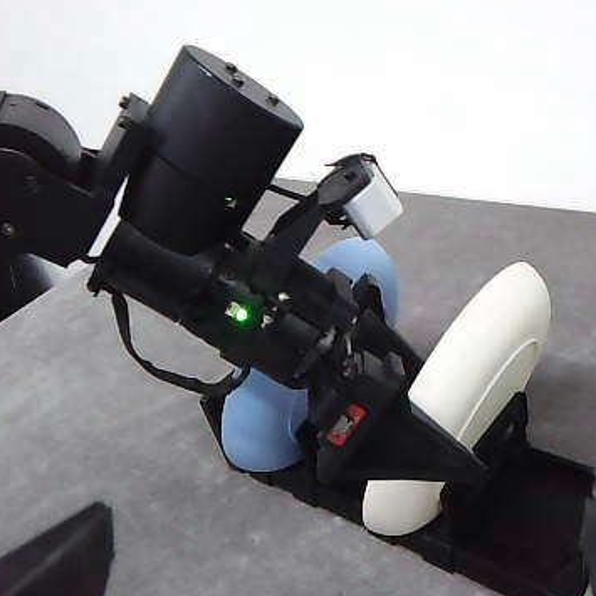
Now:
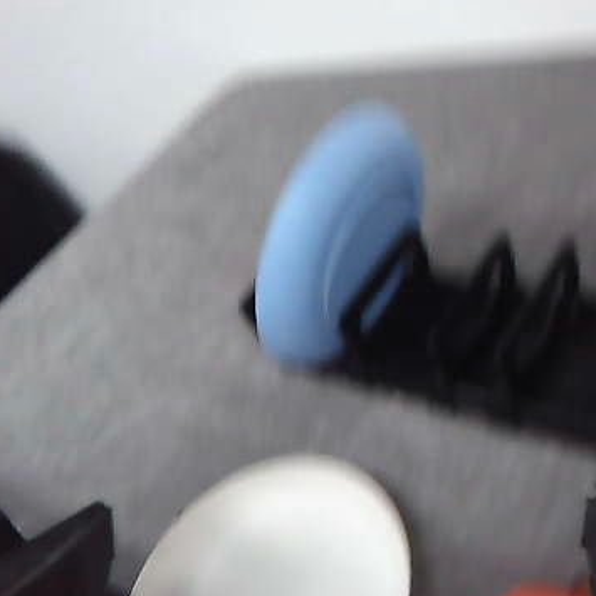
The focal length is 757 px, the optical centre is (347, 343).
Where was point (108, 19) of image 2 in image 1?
[115, 104]
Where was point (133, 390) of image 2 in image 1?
[72, 467]
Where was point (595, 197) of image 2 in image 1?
[548, 359]
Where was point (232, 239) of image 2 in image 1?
hidden
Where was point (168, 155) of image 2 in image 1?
hidden
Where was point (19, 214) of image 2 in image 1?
out of view
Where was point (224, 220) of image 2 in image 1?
hidden
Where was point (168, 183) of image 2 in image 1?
hidden
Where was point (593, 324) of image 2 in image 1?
[534, 480]
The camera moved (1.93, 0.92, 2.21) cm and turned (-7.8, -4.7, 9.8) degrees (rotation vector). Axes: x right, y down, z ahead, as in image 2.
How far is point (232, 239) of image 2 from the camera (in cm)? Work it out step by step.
Match in image 1: hidden, so can't triangulate
Estimated depth ~ 81.5 cm
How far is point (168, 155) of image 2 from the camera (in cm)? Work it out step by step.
Match in image 1: hidden, so can't triangulate
Estimated depth ~ 102.6 cm
